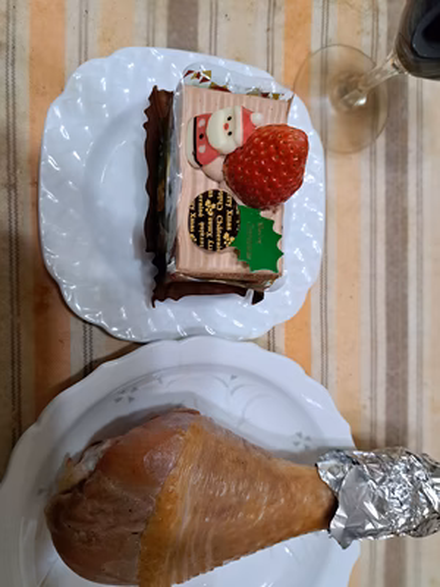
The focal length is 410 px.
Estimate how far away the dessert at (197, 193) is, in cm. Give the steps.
Edge pixels: (209, 70), (209, 294)
True size ≈ 11.9 cm
Size in pixels = 294 - 70 = 224 px
Depth = focal length × true size / size in pixels = 410 × 11.9 / 224 = 21.8 cm
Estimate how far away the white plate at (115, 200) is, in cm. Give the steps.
Edge pixels: (178, 50), (178, 339)
True size ≈ 17.6 cm
Size in pixels = 339 - 50 = 289 px
Depth = focal length × true size / size in pixels = 410 × 17.6 / 289 = 25.0 cm
